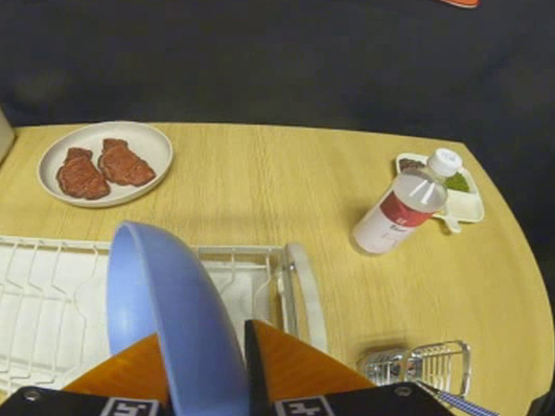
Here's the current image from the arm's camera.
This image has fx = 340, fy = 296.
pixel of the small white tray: <460, 201>
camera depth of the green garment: not in this picture
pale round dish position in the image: <153, 148>
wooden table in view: YES
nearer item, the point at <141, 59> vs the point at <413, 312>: the point at <413, 312>
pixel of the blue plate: <177, 330>
